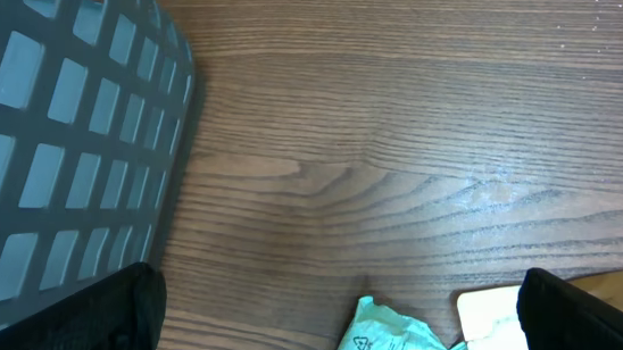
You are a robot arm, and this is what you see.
Gripper-to-green packet alignment offset, please.
Answer:
right by 3.1 centimeters / down by 13.3 centimeters
Determine the axial distance between the fingertips and the green packet.
Answer:
8.8 centimeters
